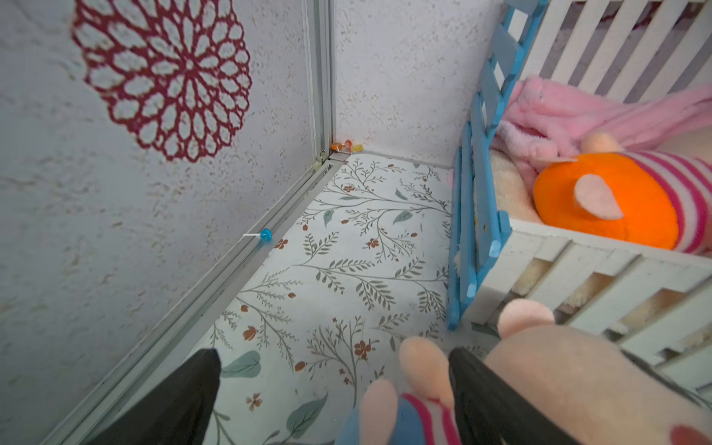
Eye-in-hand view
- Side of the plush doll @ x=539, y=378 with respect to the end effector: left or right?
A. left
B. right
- B
